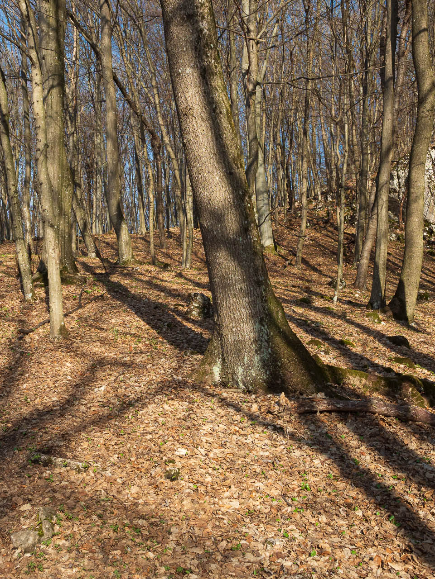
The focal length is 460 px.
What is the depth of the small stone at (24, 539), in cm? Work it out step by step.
Edges: (11, 540), (39, 540)
Physical size: about 20.9 cm
Size in pixels = 39 - 11 = 28 px
Distance = focal length * physical size / size in pixels = 460 * 20.9 / 28 = 343.4 cm
